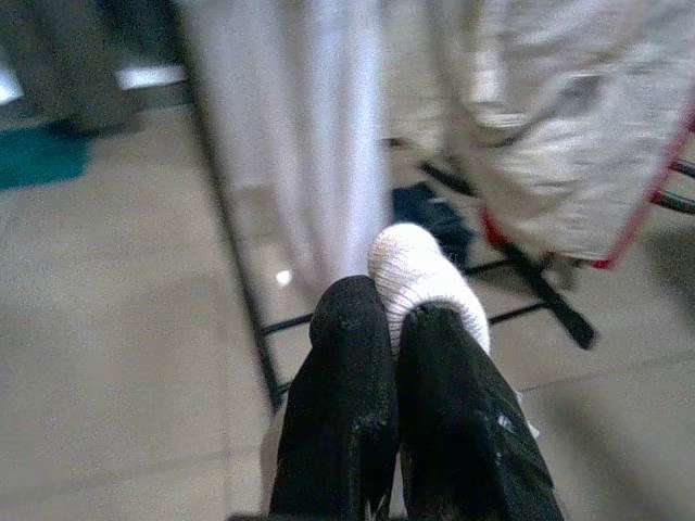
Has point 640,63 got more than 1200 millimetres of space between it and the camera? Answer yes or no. no
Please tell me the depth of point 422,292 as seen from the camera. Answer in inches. It's about 3.1 inches away.
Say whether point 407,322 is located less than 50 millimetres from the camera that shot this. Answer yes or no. no
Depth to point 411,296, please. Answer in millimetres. Around 79 millimetres.
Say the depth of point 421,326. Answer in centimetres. Somewhere near 7.3 centimetres.
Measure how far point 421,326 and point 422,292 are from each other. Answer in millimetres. Roughly 7 millimetres.
